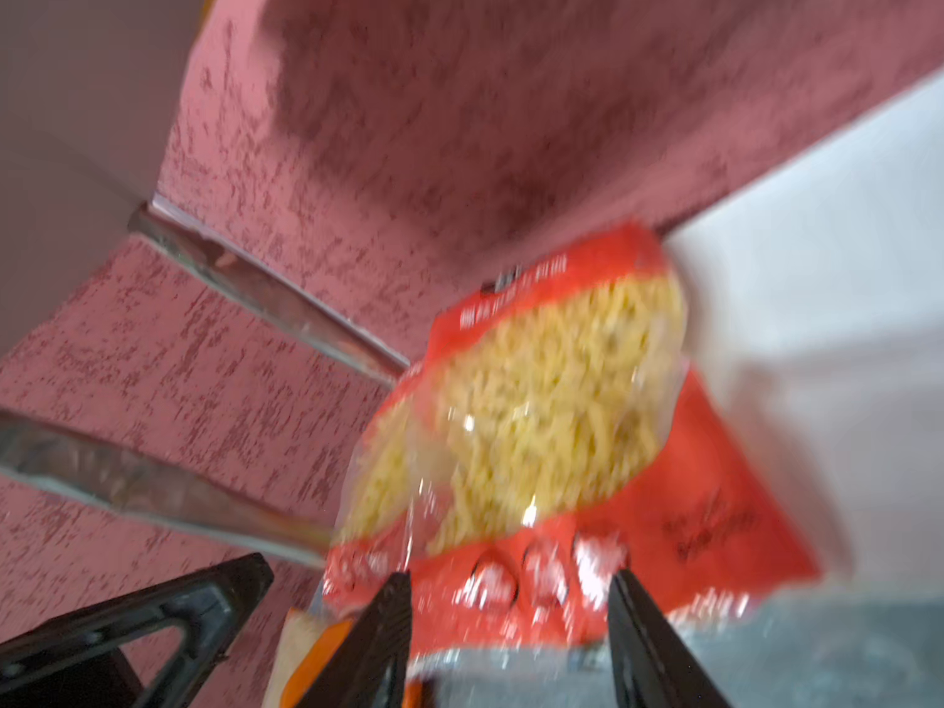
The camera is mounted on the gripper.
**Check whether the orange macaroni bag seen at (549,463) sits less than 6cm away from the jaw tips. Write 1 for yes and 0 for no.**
0

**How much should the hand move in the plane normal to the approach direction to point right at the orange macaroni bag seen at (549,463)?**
2.2cm right, 3.4cm down

